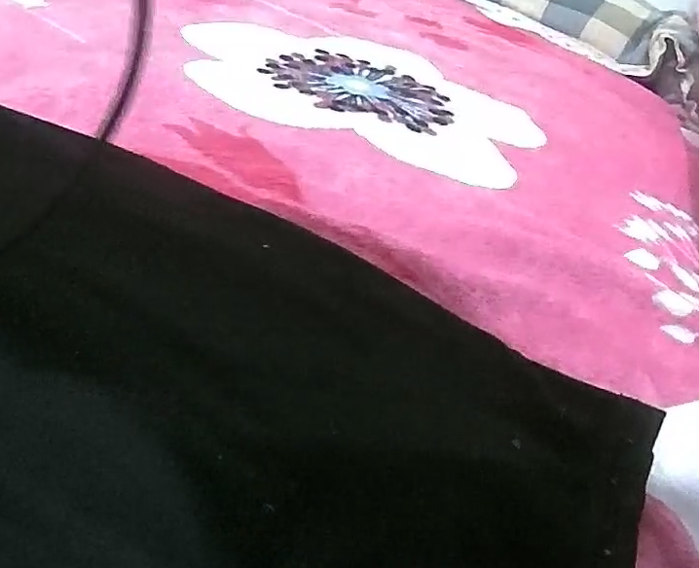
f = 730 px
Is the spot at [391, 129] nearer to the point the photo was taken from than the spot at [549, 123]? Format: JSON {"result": true}
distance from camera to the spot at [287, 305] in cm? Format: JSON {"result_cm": 23.3}
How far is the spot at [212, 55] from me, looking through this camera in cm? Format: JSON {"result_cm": 44.8}
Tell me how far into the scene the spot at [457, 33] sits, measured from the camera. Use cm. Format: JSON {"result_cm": 71.2}
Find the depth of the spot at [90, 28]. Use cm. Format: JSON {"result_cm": 44.0}
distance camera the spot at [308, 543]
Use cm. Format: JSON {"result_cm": 16.2}
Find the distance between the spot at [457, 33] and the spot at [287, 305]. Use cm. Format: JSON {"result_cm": 56.3}
